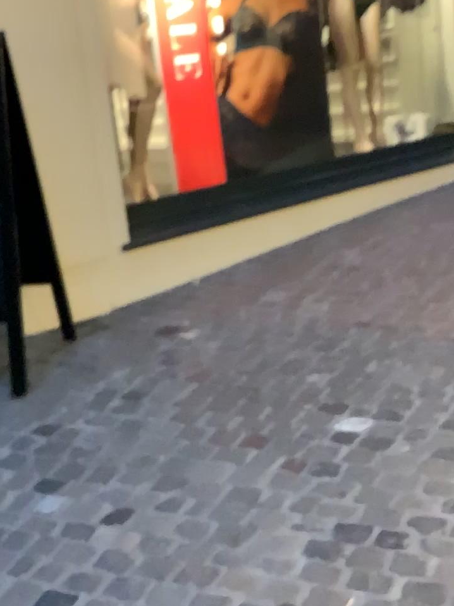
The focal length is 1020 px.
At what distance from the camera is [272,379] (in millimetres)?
3403

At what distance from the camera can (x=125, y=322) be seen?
4.23m

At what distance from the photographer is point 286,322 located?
3.97 metres

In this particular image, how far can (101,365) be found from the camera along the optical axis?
372 cm

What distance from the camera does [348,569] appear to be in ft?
7.50

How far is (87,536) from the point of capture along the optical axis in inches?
99.2

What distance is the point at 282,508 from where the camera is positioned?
257 centimetres

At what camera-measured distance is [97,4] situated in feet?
14.2

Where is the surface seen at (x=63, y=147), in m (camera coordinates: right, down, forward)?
(-0.68, -0.65, 4.21)

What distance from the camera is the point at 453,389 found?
318cm
